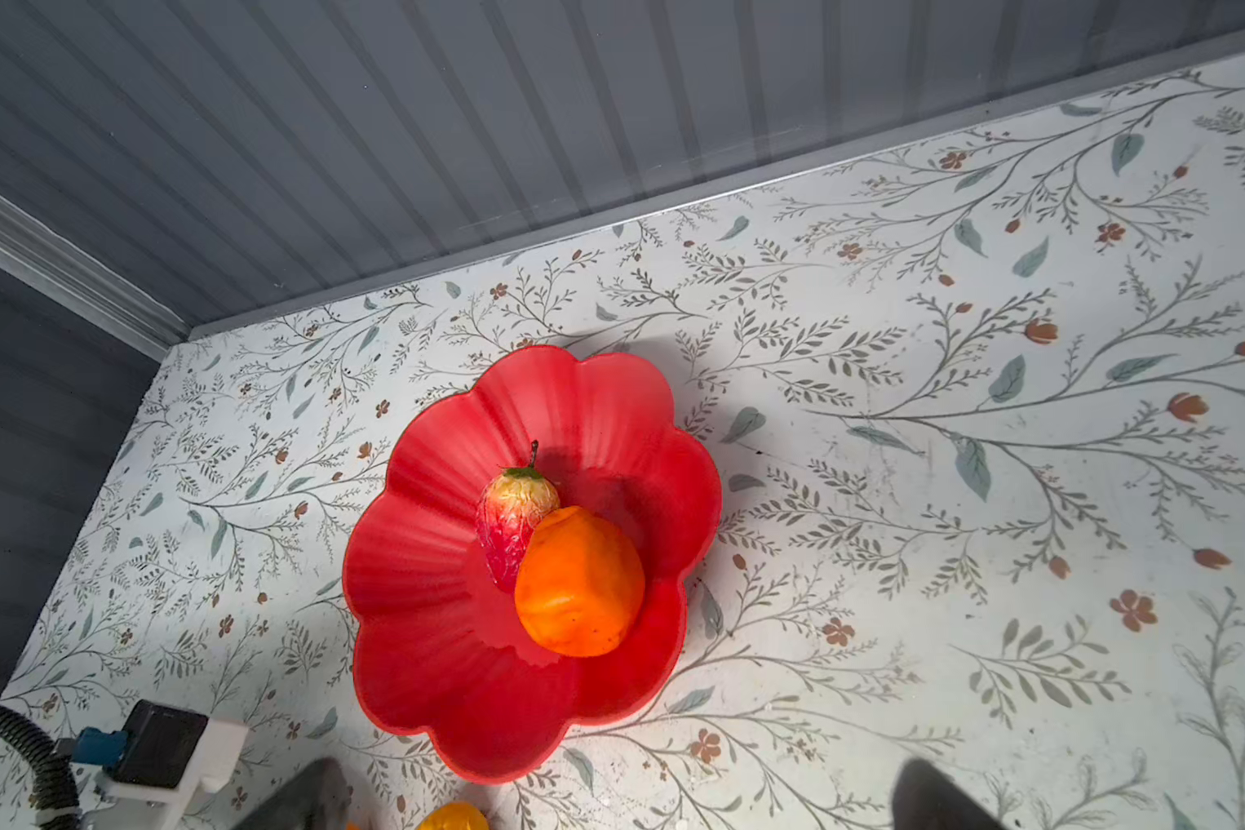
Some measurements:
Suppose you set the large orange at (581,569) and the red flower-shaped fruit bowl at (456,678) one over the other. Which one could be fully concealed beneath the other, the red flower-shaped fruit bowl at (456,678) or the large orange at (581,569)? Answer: the large orange
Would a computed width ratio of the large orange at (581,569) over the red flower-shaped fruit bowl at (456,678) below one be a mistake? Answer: no
